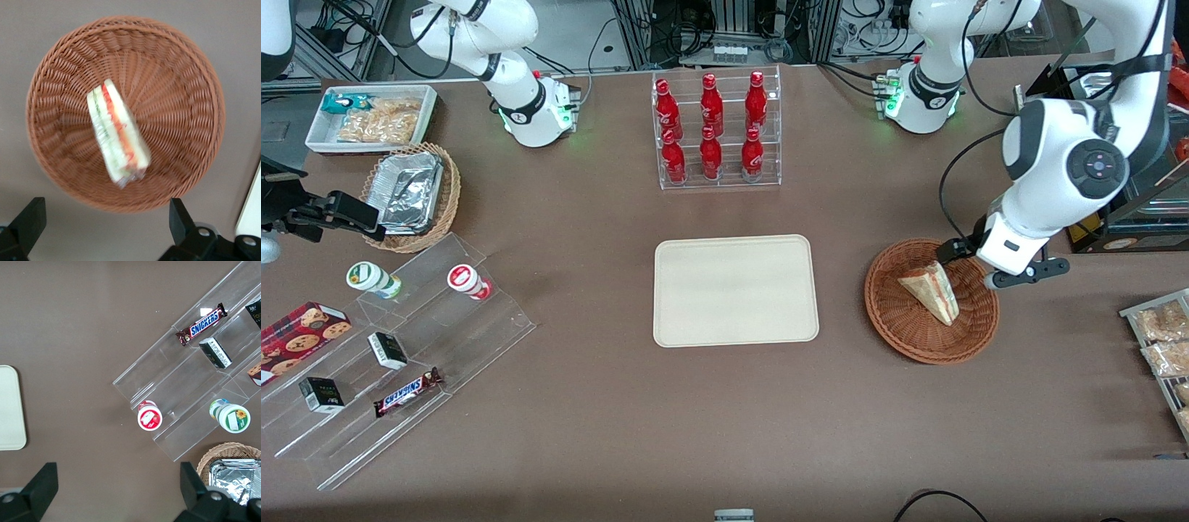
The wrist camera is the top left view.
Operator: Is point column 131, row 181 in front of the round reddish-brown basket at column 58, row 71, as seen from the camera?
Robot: no
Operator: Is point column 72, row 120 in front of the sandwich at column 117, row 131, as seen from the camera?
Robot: no
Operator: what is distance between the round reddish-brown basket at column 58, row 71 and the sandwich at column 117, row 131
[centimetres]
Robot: 13.5
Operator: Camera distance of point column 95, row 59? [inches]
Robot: 13.2
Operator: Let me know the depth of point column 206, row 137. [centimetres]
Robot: 31.9
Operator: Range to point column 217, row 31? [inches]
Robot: 13.1
